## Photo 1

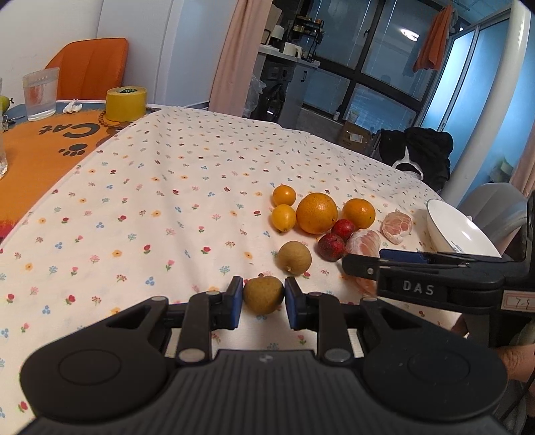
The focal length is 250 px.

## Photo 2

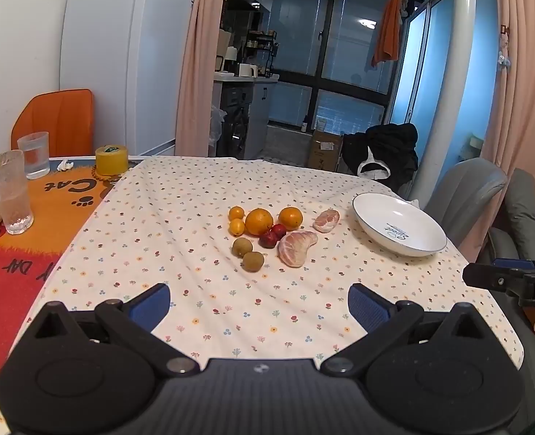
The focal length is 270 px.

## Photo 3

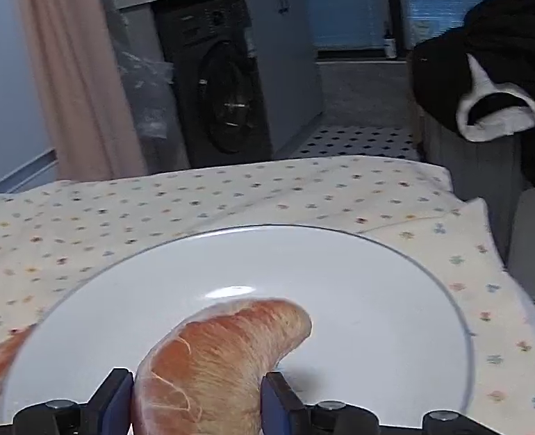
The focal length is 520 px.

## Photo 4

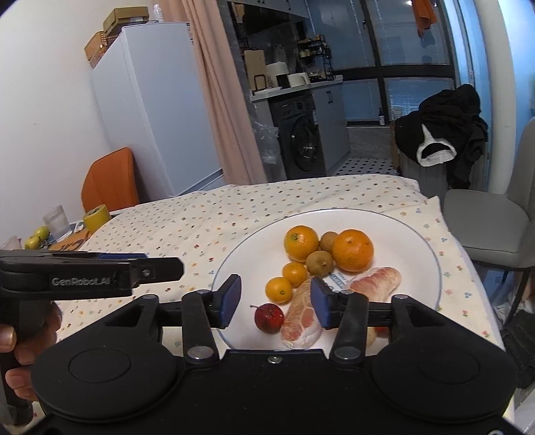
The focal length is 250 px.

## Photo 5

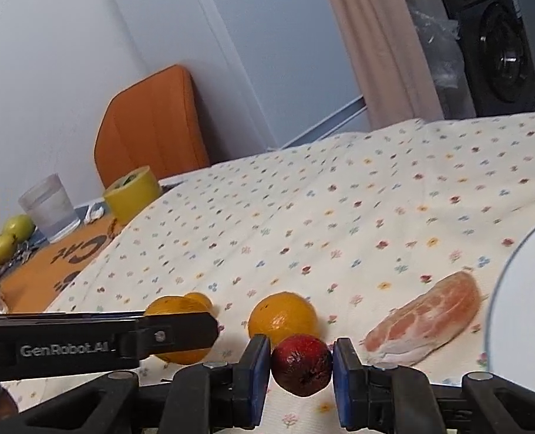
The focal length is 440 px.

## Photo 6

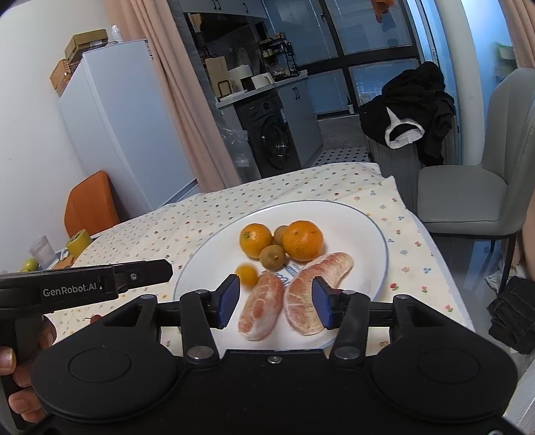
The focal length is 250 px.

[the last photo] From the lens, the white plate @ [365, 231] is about 22.9cm away.
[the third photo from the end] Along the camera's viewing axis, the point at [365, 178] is 44.5cm out.
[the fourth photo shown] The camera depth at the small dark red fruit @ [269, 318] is 20.0cm.
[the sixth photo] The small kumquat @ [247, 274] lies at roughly 24.4cm from the camera.
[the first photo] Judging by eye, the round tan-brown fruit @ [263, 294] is 14.3cm from the camera.
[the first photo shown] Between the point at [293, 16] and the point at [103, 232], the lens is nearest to the point at [103, 232].
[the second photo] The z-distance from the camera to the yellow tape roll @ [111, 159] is 51.9cm.
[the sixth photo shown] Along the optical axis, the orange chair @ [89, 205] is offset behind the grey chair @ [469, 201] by 37.5cm.
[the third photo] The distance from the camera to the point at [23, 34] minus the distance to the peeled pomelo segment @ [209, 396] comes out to 98.6cm.
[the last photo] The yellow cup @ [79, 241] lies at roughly 52.3cm from the camera.
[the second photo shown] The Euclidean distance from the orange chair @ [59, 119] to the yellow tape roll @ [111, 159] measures 71.4cm.
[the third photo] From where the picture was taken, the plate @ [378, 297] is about 25.5cm away.
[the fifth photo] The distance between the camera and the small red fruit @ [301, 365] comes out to 12.6cm.
